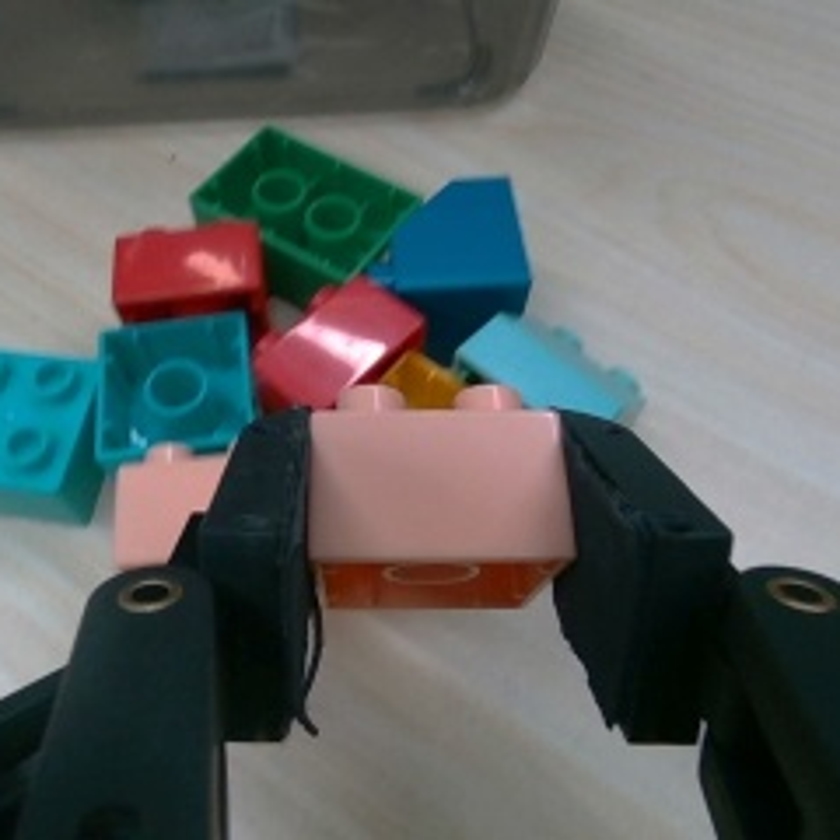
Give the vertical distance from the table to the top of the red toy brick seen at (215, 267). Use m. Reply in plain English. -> The top of the red toy brick seen at (215, 267) is 0.032 meters above the table.
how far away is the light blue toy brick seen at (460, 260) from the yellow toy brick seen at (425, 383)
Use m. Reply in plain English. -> The distance separating the yellow toy brick seen at (425, 383) and the light blue toy brick seen at (460, 260) is roughly 0.027 meters.
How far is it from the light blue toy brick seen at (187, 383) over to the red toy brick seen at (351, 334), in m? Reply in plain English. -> The 3D distance between the light blue toy brick seen at (187, 383) and the red toy brick seen at (351, 334) comes to 0.038 meters.
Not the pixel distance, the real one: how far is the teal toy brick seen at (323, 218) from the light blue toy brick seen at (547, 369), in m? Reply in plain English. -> The straight-line distance between the teal toy brick seen at (323, 218) and the light blue toy brick seen at (547, 369) is 0.072 meters.
